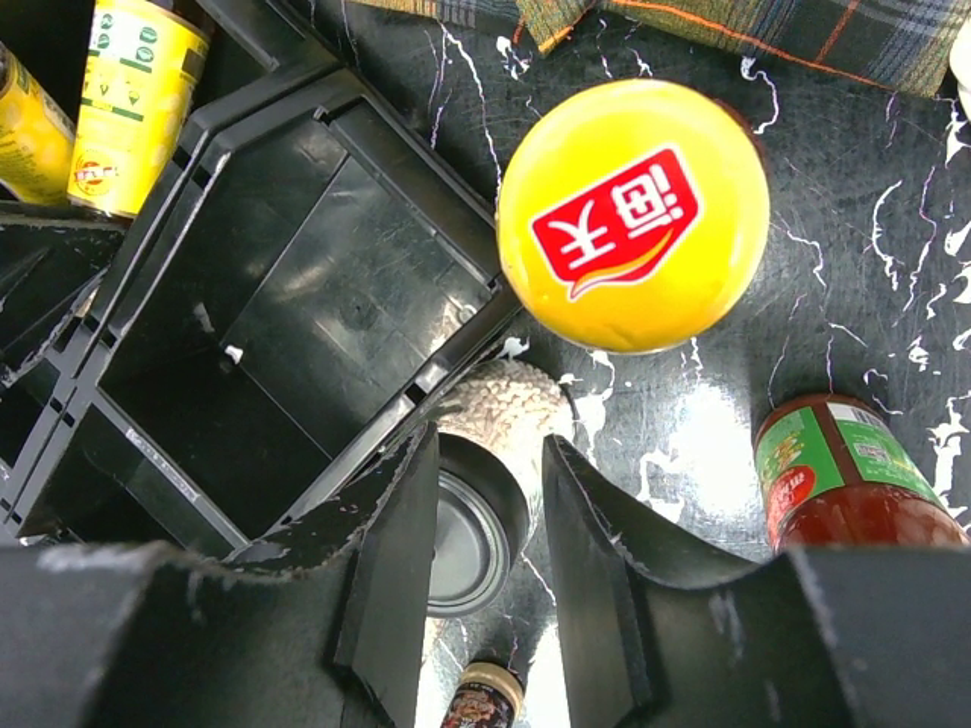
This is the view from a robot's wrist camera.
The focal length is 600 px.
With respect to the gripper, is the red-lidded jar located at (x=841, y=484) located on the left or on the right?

Right

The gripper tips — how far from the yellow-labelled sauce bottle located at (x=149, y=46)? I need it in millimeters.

229 millimeters

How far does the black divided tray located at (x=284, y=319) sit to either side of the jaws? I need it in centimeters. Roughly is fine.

11 centimeters left

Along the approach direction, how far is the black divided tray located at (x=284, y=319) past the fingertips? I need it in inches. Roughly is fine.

6 inches

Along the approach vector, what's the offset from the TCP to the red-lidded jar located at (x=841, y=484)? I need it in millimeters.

7 millimeters

